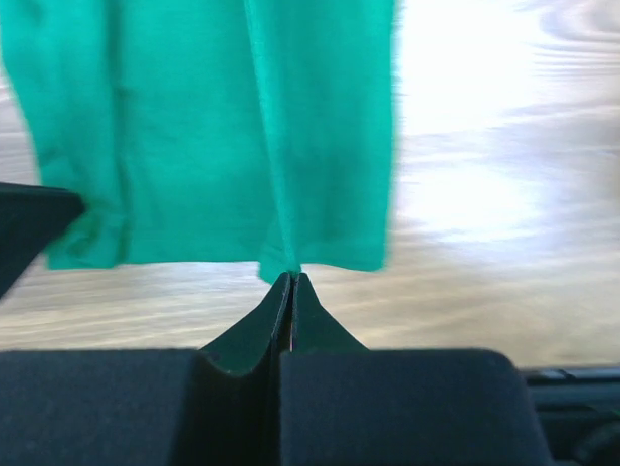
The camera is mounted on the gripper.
- the point at 603,137 → the point at 250,72 length (m): 0.18
- depth at the point at 557,394 (m): 0.24
- estimated 3D distance, the point at 407,265 to the point at 473,28 (m): 0.13
- camera range to the point at 518,225 (m): 0.22
- the point at 603,137 depth value (m): 0.20
- 3D dist the point at 557,394 to the point at 44,302 (m): 0.33
- the point at 44,302 vs the point at 250,72 closest: point at 250,72
- excess range of the point at 407,265 relative to the point at 473,28 (m): 0.03
